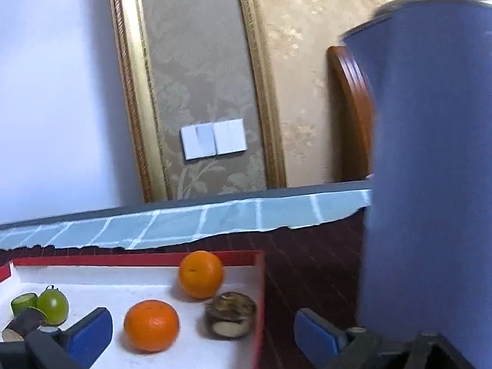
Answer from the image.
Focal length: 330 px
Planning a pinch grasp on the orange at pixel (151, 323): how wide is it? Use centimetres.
4.2 cm.
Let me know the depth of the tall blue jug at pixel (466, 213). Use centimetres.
12.6 cm.
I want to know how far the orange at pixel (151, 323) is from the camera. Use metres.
0.231 m.
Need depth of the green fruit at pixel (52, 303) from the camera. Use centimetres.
28.2 cm.
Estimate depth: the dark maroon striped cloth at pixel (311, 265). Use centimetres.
33.1 cm.
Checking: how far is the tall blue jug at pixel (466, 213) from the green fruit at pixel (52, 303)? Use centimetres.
32.3 cm.
